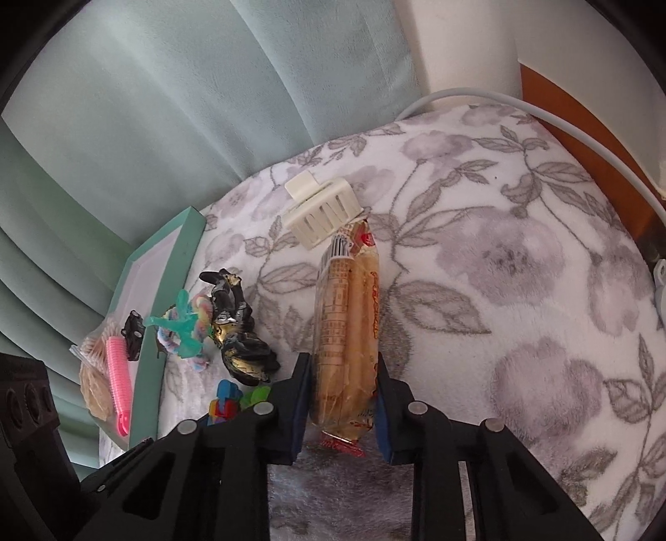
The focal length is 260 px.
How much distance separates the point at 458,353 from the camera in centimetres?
10.8

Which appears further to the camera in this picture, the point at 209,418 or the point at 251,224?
the point at 251,224

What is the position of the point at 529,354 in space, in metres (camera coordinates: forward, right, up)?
(0.091, 0.088, -0.028)

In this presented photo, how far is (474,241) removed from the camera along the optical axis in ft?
0.421

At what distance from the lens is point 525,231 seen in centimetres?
11.5

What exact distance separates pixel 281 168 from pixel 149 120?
0.177 m

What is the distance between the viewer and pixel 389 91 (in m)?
0.191

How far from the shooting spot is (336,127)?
0.753 ft

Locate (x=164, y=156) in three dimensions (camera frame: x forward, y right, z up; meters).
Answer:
(0.229, -0.214, 0.169)

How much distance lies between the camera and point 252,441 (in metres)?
0.063

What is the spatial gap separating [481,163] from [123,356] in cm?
37.7

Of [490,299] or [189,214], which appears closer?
[490,299]

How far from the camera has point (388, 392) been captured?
8.6cm

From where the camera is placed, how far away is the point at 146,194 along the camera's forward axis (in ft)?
0.890

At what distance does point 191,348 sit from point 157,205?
0.947 feet

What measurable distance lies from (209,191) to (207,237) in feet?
0.246

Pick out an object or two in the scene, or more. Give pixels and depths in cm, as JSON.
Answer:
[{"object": "plush white blanket", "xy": [521, 257], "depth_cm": 11.1}]

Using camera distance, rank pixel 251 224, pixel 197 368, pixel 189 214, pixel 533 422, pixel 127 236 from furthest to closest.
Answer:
pixel 127 236 > pixel 189 214 > pixel 251 224 > pixel 197 368 > pixel 533 422
